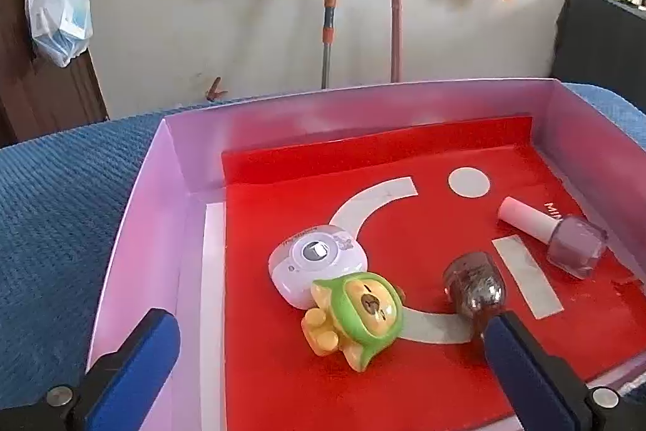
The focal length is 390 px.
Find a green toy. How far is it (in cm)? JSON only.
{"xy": [355, 319], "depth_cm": 16.4}
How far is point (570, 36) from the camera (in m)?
1.21
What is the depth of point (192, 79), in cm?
128.6
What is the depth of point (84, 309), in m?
0.21
